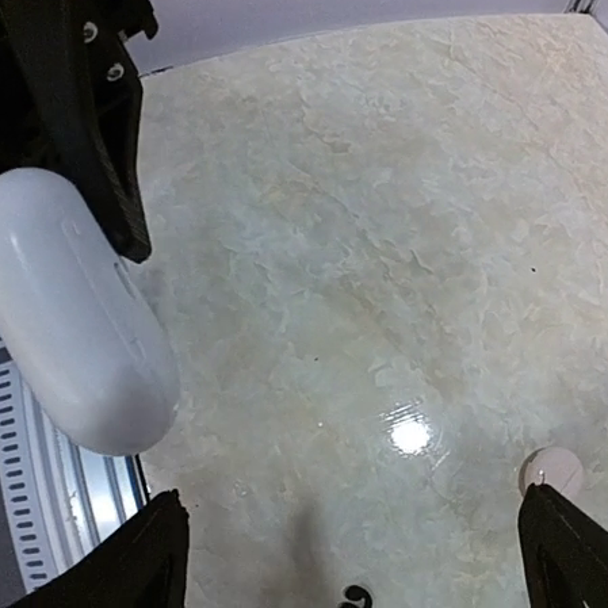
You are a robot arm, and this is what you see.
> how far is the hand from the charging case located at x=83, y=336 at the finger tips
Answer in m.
0.068 m
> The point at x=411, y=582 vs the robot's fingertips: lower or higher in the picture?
lower
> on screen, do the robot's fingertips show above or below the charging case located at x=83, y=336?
below
